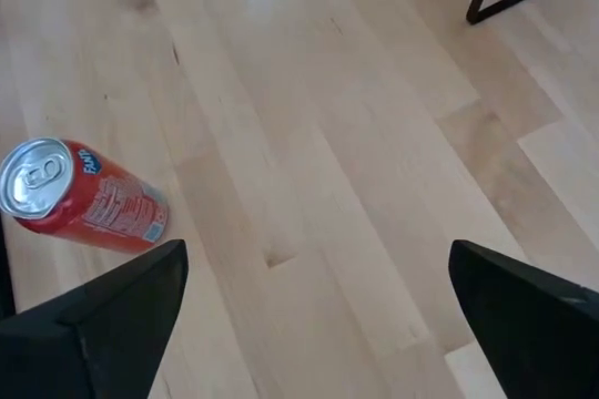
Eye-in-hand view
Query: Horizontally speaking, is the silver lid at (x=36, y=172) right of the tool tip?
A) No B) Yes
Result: A
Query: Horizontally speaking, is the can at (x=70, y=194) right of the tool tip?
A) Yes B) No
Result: B
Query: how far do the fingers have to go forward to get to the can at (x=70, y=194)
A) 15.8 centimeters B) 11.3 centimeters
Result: B
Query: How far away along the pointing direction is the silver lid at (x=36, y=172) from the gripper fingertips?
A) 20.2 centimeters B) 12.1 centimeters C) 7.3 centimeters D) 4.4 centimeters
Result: B
